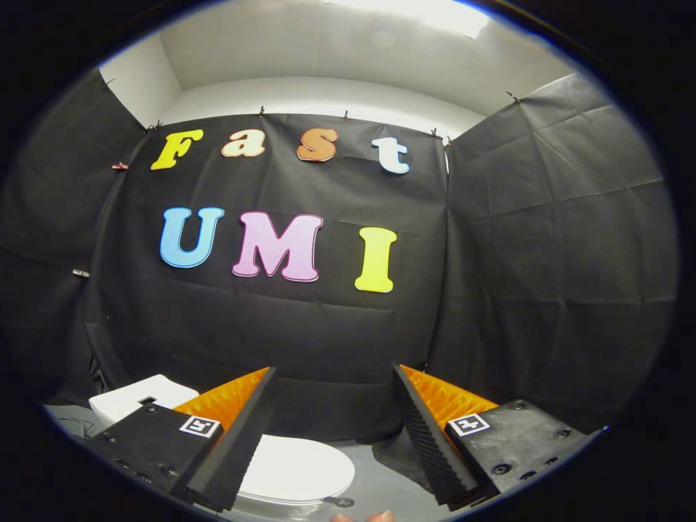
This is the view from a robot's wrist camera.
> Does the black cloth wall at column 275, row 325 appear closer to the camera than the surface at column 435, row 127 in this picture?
Yes.
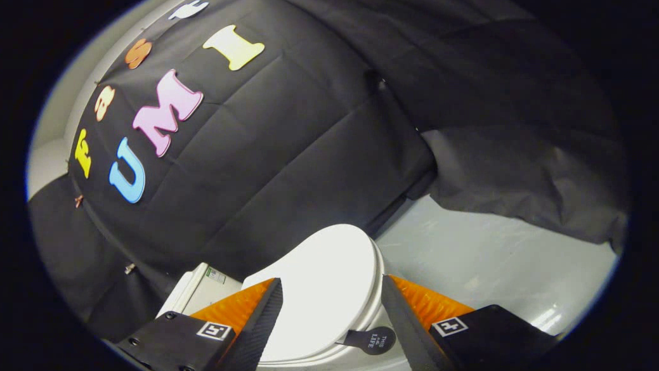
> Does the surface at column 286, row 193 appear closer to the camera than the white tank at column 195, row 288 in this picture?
No.
